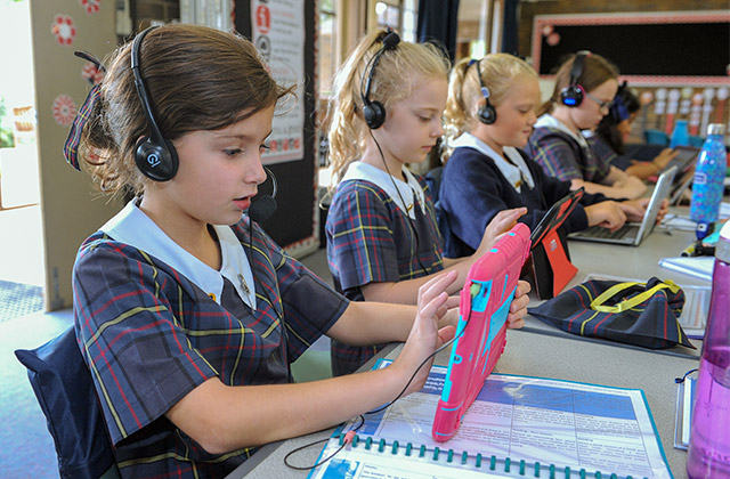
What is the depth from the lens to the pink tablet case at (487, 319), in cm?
69.6
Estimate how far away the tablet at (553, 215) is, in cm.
129.2
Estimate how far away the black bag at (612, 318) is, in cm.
113.5
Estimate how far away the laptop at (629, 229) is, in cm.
198.8
